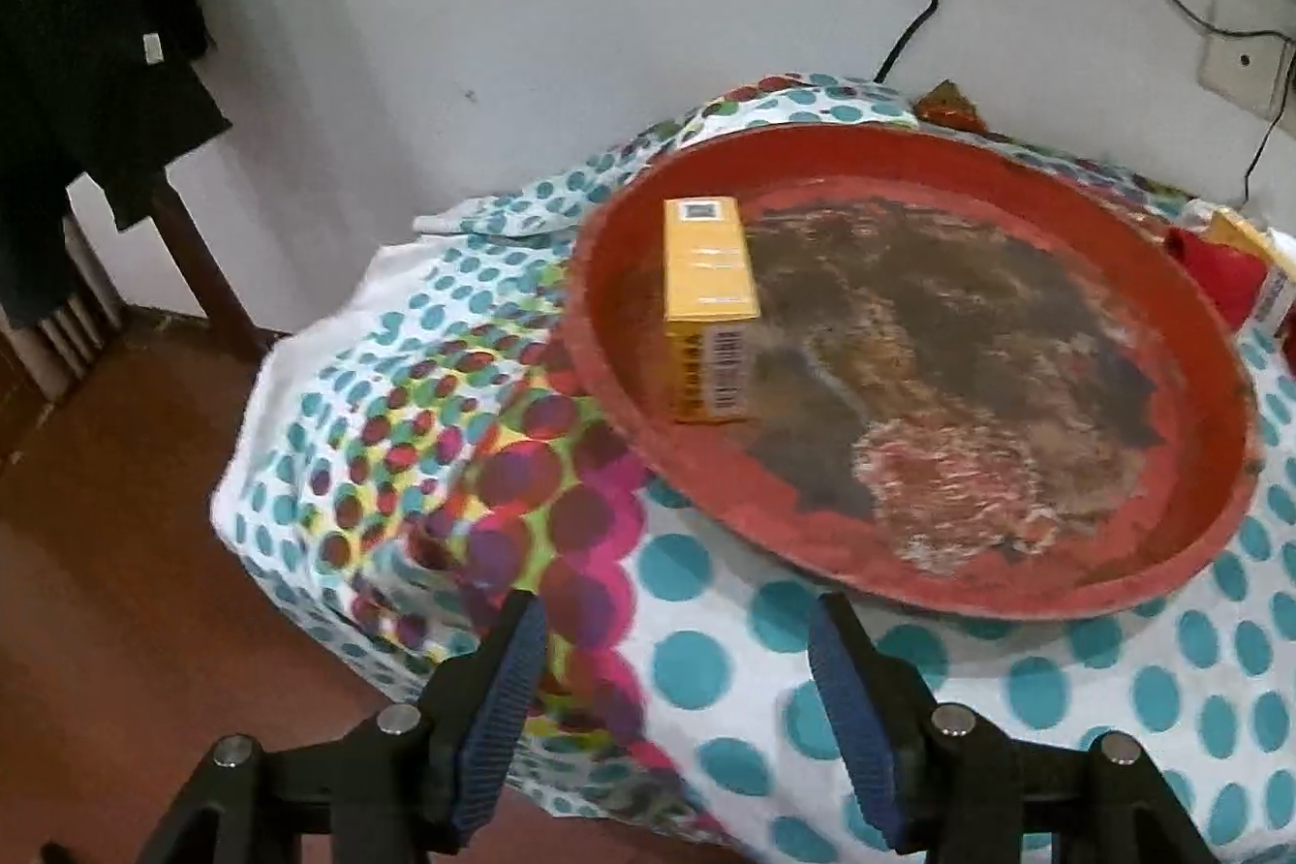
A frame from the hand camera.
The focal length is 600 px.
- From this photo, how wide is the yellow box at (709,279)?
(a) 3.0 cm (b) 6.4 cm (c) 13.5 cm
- a
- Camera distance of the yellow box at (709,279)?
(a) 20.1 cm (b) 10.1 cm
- a
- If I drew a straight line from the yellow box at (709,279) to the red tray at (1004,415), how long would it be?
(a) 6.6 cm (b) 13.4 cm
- b
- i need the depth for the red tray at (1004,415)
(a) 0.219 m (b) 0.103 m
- a
